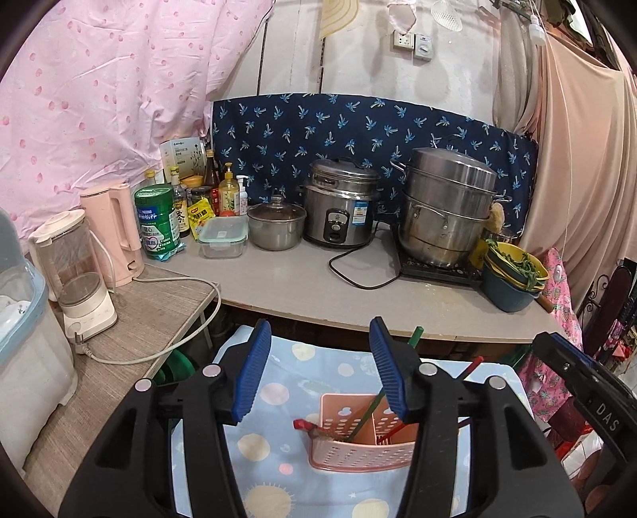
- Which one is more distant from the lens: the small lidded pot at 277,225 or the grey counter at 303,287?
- The small lidded pot
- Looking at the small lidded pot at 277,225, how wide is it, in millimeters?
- Approx. 175 mm
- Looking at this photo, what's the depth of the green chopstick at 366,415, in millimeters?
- Approx. 239 mm
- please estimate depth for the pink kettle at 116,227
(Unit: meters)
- Approx. 0.411 m
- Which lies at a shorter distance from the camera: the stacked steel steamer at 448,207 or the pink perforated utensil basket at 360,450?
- The pink perforated utensil basket
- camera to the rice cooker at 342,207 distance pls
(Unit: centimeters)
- Approx. 71.4 cm
